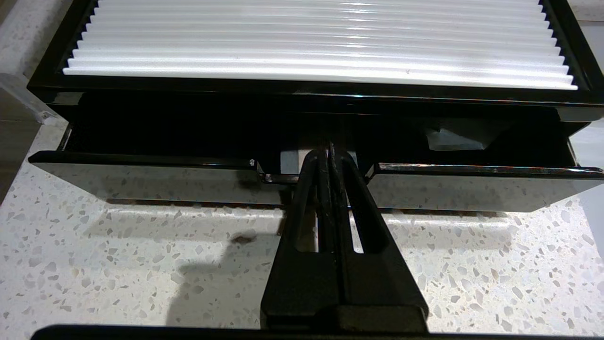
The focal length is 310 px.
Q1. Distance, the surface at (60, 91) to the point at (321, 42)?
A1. 9.9 cm

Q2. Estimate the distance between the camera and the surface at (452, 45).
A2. 11.9 cm

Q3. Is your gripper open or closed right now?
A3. My gripper looks closed, with its fingertips together.

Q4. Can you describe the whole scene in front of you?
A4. I'm looking down at a glossy black unit with a white ridged panel on top and what looks like a drawer pulled open at its front. It sits on a pale speckled surface with grey flecks. My black gripper reaches in from the bottom of the view, over the drawer's front.

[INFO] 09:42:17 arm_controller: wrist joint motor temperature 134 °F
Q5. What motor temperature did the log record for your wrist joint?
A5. 134 °F

